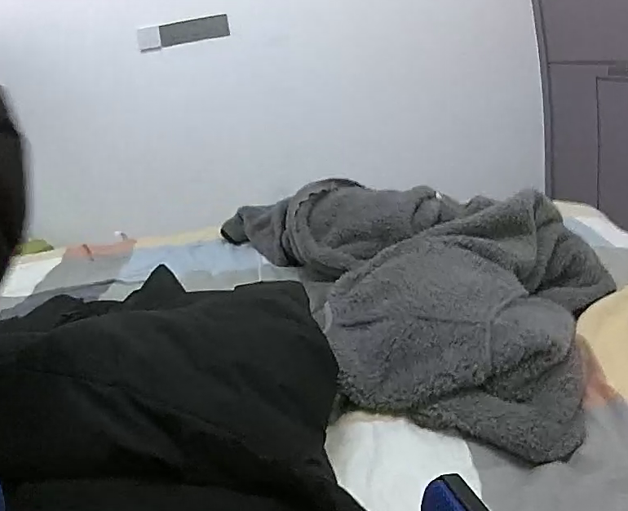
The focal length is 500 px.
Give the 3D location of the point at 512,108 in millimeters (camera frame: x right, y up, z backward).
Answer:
(825, 610, -1873)

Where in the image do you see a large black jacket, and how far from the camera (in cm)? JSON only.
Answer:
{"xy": [163, 407], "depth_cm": 29.5}

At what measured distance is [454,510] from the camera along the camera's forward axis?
96 millimetres

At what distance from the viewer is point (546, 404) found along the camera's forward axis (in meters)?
0.355

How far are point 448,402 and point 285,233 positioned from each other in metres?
0.442

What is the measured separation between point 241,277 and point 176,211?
123.4 cm

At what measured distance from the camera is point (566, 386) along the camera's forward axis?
1.184ft

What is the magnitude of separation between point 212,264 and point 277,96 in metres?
1.159

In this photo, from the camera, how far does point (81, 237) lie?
1885 millimetres

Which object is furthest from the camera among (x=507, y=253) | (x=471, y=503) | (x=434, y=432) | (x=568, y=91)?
(x=568, y=91)

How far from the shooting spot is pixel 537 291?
56.6 centimetres

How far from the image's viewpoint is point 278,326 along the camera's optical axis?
0.359 meters

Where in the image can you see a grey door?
(612,32)

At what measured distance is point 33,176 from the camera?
5.865 feet

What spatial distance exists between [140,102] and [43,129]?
1.362ft

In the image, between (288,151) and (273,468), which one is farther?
(288,151)

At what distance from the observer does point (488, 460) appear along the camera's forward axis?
34.6 centimetres

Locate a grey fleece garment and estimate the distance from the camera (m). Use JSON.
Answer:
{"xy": [448, 309], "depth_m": 0.427}

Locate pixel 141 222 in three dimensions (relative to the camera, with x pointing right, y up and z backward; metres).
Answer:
(-0.674, 0.141, -1.896)

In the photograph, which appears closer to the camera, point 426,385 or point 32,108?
point 426,385
